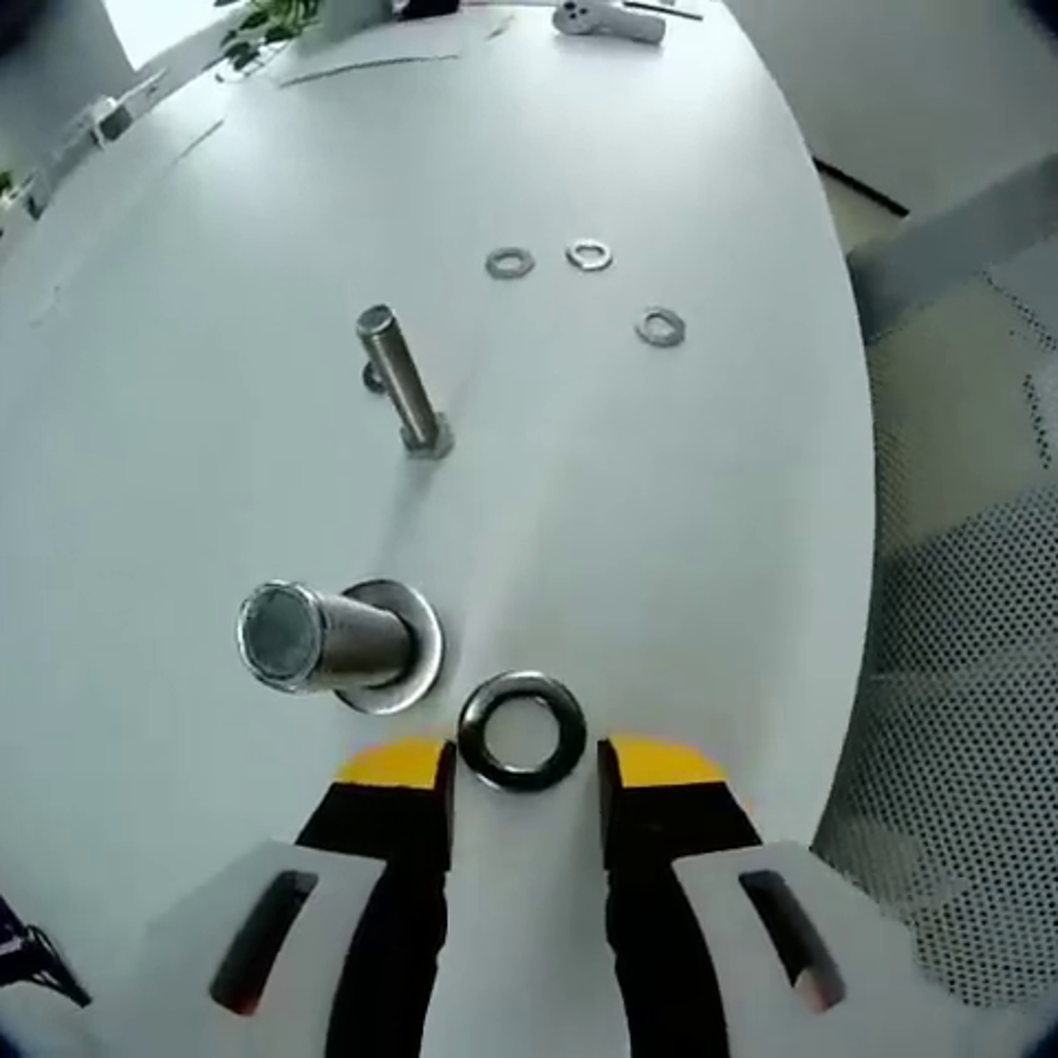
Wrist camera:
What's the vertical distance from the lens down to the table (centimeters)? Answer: around 13.5 cm
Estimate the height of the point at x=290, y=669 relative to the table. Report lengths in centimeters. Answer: around 6.6 cm
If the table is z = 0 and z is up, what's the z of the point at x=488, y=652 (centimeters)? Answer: around 0.0 cm
